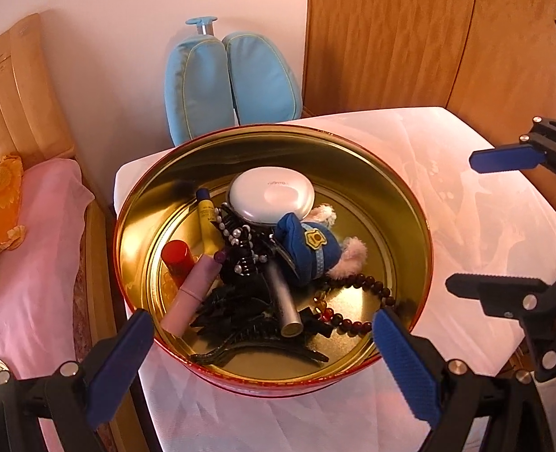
<question>Nearer to camera: the surface at (x=174, y=338), or the surface at (x=91, y=157)?</question>
<answer>The surface at (x=174, y=338).</answer>
<question>what depth is the surface at (x=66, y=235) at</question>
<answer>Approximately 24.3 in.</answer>
<question>The surface at (x=390, y=163) vs the surface at (x=341, y=316): is the first one nearer the camera? Reply YES or NO.</question>
<answer>NO.</answer>
<question>How far is the surface at (x=245, y=200) to the surface at (x=341, y=316)?</question>
<answer>Approximately 5.5 in.</answer>
<question>How far is the surface at (x=245, y=200) from me, looking through this camera?</question>
<answer>Approximately 10.2 in.</answer>
<question>Give me the depth of the surface at (x=253, y=279).</question>
<answer>Approximately 8.3 in.</answer>
